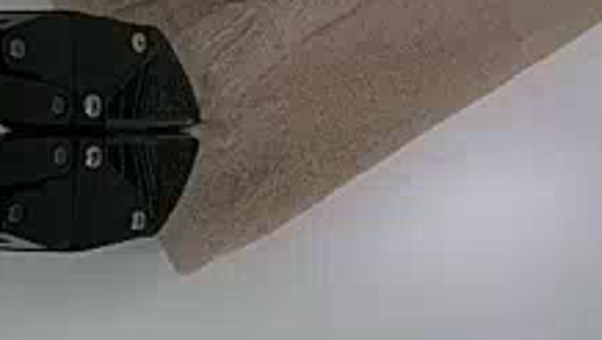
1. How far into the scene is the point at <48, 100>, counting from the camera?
About 6.3 in.
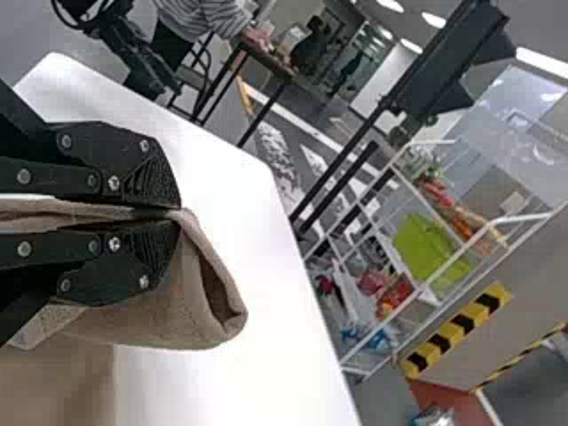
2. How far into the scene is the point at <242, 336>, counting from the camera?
About 22.0 in.
